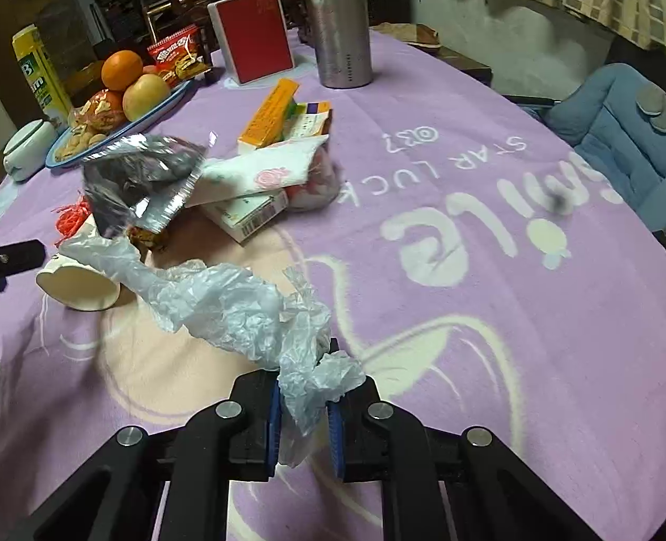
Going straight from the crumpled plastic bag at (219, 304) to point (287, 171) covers 0.132 m.
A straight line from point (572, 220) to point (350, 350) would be 0.192 m long.
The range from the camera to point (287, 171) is 0.203 m.
